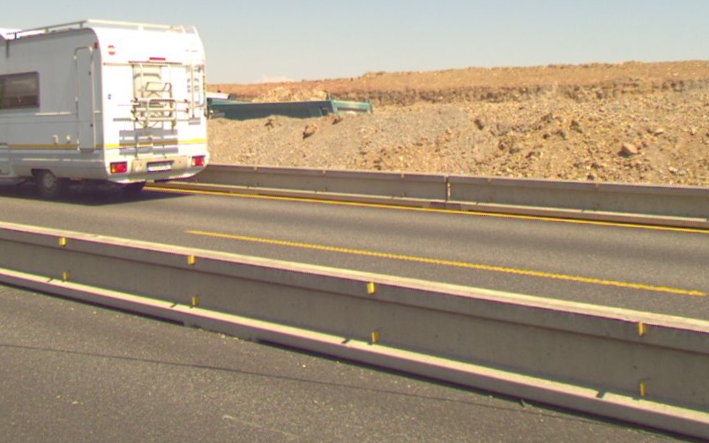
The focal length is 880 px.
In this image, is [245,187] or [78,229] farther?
[245,187]

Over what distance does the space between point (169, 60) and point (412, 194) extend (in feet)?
13.6

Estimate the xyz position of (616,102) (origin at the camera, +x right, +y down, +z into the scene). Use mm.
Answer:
(11627, -5244, 40234)

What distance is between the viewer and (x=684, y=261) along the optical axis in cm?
876

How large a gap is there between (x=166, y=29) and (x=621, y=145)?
9.44 m

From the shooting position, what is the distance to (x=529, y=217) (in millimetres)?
12210

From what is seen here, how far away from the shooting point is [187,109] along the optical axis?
41.8 feet

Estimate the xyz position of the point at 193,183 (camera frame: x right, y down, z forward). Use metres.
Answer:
(-2.51, -0.56, 13.54)

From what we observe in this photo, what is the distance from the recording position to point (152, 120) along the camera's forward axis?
41.7 feet

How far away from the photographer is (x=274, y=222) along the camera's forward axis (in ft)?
38.4

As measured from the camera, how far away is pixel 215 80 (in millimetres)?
13753

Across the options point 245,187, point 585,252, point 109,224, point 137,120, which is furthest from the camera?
point 245,187

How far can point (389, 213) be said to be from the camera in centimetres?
1267

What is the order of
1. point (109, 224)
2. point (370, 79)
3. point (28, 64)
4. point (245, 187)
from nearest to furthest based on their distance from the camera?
point (109, 224), point (28, 64), point (245, 187), point (370, 79)

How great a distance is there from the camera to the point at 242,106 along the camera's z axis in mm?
14188

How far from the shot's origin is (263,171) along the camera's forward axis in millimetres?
14965

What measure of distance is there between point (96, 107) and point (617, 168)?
9.80 m

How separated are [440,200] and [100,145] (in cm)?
519

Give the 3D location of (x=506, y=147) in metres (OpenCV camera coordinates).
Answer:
(3.22, -1.55, 19.14)

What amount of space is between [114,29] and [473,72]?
35441 millimetres

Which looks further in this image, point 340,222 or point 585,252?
point 340,222

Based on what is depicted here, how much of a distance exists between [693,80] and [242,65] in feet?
98.4
